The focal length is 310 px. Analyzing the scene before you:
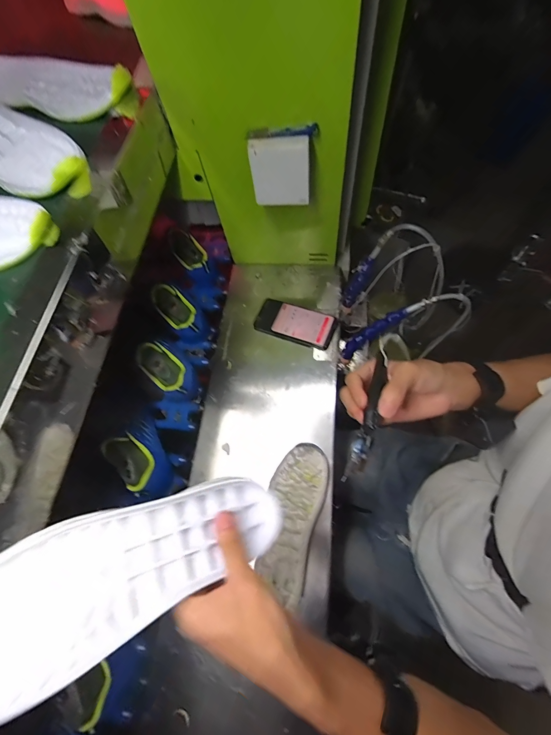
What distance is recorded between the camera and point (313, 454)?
1.683ft

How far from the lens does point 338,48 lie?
448 millimetres

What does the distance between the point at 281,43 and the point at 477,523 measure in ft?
2.84

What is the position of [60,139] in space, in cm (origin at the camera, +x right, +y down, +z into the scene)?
(-26.0, -27.5, 37.8)

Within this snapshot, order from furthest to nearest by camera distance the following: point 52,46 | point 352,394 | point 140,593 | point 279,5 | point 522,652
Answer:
point 52,46 → point 279,5 → point 522,652 → point 352,394 → point 140,593

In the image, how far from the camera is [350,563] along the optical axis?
1.887ft

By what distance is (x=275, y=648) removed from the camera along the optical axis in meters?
0.23

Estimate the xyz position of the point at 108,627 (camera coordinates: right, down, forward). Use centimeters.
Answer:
(-11.8, 18.2, 22.0)

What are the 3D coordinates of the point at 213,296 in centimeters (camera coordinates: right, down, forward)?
(-14.4, -16.5, 73.0)

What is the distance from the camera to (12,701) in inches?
7.15

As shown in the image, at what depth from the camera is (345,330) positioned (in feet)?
2.27

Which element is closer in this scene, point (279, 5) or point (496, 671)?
point (496, 671)

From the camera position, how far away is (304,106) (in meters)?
0.62

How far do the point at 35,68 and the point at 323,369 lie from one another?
0.63 m

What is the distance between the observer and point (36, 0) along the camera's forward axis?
0.57 meters

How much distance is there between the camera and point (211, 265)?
749 millimetres

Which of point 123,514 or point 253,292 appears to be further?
point 253,292

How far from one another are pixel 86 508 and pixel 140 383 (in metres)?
0.23

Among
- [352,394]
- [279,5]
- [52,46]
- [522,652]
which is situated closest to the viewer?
[352,394]

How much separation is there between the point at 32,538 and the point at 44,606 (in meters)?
0.04

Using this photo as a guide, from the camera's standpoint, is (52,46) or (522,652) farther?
(52,46)

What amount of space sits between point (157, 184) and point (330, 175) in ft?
0.95

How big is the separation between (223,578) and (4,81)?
0.69 meters
